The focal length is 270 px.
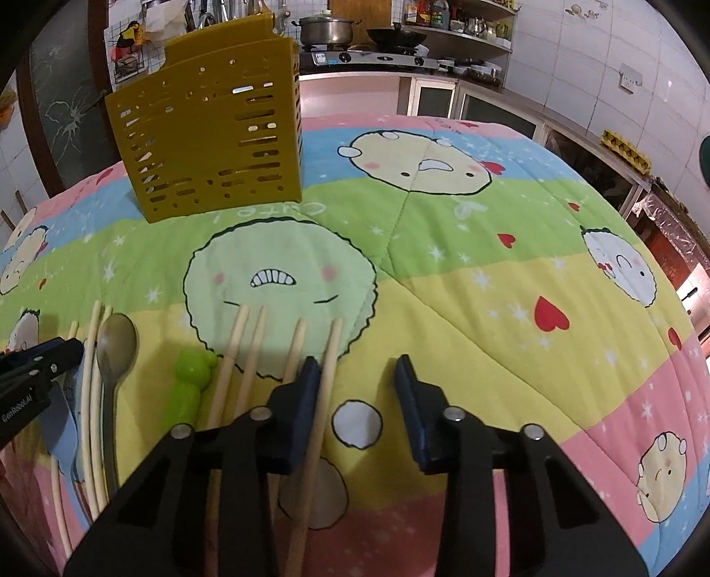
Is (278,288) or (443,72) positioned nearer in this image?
(278,288)

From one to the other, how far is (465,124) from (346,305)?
363 mm

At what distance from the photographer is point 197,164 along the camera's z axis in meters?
0.165

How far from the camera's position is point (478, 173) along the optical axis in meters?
0.231

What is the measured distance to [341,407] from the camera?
10.9 centimetres

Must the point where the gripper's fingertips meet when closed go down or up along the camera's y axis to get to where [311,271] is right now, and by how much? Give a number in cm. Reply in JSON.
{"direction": "up", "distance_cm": 4.8}

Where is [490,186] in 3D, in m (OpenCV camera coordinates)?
(0.123, -0.097, 0.217)

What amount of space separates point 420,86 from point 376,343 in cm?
139.7

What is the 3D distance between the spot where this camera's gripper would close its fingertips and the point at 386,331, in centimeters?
2.2

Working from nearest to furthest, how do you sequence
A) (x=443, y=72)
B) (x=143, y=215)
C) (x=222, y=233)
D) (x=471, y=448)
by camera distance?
(x=471, y=448), (x=222, y=233), (x=143, y=215), (x=443, y=72)

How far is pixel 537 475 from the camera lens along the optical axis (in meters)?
0.047

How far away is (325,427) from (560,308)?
150mm

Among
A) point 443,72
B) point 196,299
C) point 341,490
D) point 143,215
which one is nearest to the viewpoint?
point 341,490

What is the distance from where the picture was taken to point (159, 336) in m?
0.123

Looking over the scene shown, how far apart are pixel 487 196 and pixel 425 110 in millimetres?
1300

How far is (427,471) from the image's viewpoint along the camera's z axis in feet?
0.209

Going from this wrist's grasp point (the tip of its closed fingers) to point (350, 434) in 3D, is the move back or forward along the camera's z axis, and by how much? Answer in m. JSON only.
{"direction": "back", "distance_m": 0.028}

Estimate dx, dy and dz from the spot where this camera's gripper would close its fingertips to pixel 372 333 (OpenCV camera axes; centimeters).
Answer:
(0.7, -1.6, 0.3)

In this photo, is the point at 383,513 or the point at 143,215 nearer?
the point at 383,513

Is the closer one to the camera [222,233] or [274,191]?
[222,233]

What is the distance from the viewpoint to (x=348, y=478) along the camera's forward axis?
9.0cm

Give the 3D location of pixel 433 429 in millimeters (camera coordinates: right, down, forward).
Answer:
(24, 42, 73)

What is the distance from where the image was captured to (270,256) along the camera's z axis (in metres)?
0.160

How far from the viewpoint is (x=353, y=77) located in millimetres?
906

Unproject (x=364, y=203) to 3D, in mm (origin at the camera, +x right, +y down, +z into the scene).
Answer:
(7, -65, 196)

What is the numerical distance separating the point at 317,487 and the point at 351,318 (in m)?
0.082

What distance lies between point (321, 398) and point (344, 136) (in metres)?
0.277
